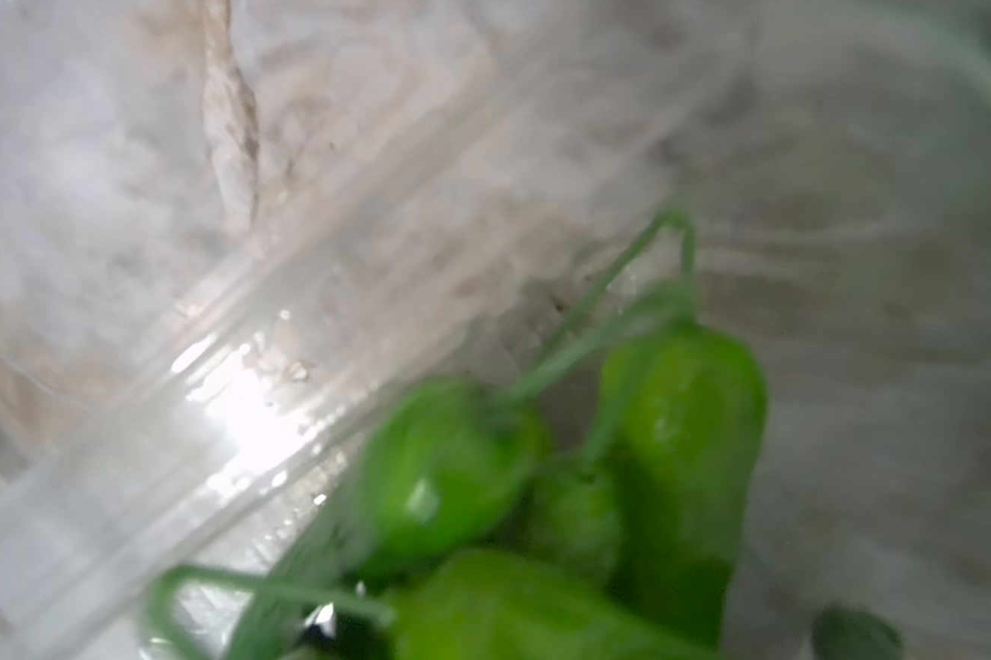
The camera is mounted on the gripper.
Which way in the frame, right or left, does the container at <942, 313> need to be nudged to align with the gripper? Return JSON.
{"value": "left"}
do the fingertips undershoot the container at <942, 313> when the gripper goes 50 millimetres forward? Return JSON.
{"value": false}
